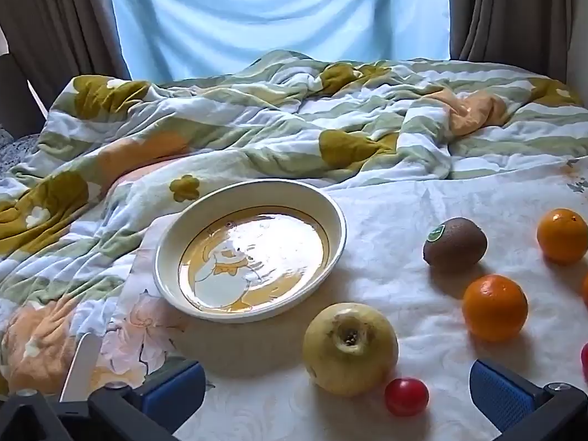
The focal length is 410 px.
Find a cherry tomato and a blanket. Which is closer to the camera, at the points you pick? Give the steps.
Cherry tomato: at (405, 395), depth ≈ 28.3 cm
Blanket: at (27, 270), depth ≈ 71.1 cm
Depths: 28.3 < 71.1
Closer: cherry tomato
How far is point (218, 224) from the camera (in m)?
0.454
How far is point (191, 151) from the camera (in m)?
0.935
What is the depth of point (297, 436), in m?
0.290
